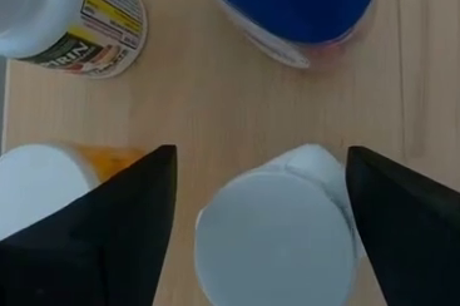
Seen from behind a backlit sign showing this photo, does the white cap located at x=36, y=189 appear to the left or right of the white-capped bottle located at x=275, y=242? right
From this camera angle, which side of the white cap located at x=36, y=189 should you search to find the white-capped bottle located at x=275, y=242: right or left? right
